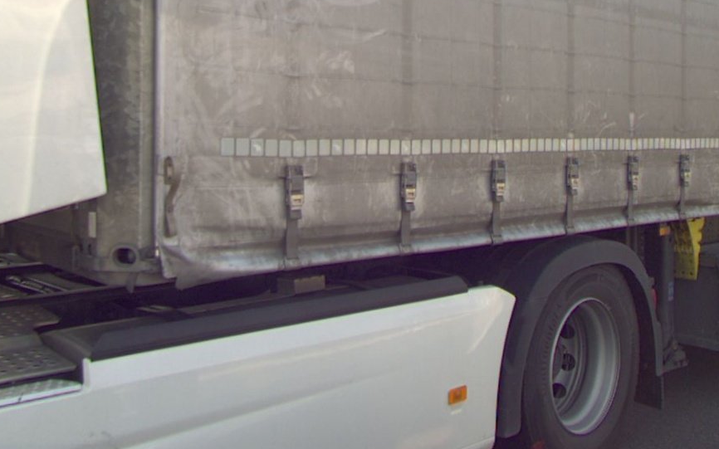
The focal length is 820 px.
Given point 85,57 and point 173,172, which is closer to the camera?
point 85,57

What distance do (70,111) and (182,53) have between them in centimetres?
36

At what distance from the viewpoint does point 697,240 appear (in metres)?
5.74

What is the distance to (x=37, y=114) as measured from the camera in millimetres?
1983

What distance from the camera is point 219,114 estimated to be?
2.34 meters

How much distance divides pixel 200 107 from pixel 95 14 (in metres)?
0.39

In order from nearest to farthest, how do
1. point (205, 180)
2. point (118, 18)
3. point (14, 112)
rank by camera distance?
point (14, 112) < point (118, 18) < point (205, 180)

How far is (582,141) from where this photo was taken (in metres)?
3.57

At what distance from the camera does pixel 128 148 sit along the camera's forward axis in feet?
7.28

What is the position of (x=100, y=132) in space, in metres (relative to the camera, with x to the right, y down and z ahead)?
(-0.68, -0.23, 2.10)

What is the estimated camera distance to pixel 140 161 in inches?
87.2

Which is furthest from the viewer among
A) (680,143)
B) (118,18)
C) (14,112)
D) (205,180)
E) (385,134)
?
(680,143)

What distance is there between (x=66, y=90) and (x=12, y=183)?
26cm

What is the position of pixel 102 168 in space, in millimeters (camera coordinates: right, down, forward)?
(-662, -137, 2067)

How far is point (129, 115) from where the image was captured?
2.23 m

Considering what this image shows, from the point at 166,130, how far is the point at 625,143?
2.38 m

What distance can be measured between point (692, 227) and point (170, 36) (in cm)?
367

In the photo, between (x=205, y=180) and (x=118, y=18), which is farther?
(x=205, y=180)

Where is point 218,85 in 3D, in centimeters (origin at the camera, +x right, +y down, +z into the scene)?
(-41, -39, 234)

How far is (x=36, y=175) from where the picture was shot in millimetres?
1999

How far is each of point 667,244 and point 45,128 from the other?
3.84 metres

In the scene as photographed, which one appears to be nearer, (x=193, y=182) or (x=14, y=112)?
(x=14, y=112)

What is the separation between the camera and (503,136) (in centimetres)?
315
